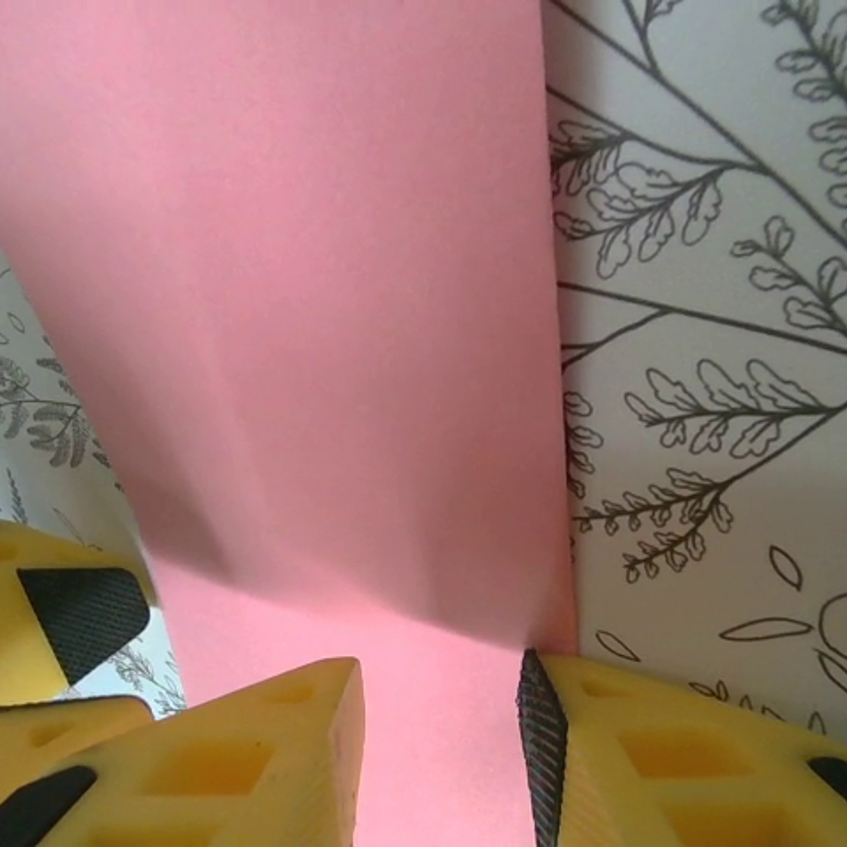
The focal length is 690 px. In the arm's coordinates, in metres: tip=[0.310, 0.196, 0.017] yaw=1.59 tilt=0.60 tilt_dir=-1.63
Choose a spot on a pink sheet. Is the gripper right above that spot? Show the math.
Pink sheet: pixel (267, 210)
Going straight down, the gripper lands at: (471, 659)
Error right in the image ≈ -0.028 m
Error up in the image ≈ 0.061 m
Image right, in the arm's axes = (cos(yaw), sin(yaw)) = (cos(1.59), sin(1.59)) = (-0.019, 1.000)
Image up, in the arm's axes = (-sin(yaw), cos(yaw)) = (-1.000, -0.019)
Move = error right * image right + error up * image up = -0.028 * (-0.019, 1.000) + 0.061 * (-1.000, -0.019) = (-0.060, -0.029) m
Goal = tip + move = (0.310, 0.196) + (-0.060, -0.029) = (0.250, 0.167) m
Length of the move = sqrt((-0.060)^2 + (-0.029)^2) = 0.067 m
Lined up (within 0.02 m)? 0.067 >= 0.02, so no
